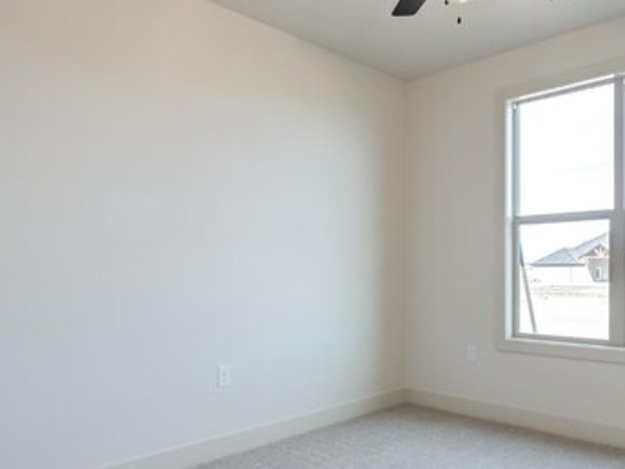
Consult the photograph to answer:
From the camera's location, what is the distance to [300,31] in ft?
12.1

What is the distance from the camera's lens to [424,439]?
11.0 feet

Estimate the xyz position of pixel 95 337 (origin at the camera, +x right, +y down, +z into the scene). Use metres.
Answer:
(-1.05, 0.52, 2.87)

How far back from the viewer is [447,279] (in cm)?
409

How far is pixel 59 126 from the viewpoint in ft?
9.34

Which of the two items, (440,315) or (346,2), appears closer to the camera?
(346,2)

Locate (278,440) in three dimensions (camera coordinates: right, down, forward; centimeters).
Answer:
(-20, 132, 346)

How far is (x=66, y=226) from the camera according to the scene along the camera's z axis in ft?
9.28

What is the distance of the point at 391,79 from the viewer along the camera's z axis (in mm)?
4425

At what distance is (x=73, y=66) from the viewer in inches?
114

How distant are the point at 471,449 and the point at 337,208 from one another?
1.90 metres

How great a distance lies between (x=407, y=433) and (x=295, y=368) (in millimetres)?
872

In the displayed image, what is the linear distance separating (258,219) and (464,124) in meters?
1.73

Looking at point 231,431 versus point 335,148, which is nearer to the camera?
point 231,431

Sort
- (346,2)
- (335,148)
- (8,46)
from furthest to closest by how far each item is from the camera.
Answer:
(335,148) → (346,2) → (8,46)

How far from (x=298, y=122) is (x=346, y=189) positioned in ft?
1.96

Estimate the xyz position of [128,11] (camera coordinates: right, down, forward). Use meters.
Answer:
(-0.92, -1.13, 3.09)

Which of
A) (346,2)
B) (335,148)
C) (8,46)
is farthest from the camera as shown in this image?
(335,148)

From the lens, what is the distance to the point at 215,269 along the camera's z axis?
3.32 m

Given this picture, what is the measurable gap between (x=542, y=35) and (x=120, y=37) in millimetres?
2521

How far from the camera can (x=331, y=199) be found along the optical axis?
13.0ft

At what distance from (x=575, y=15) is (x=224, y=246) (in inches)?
99.6

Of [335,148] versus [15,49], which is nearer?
[15,49]
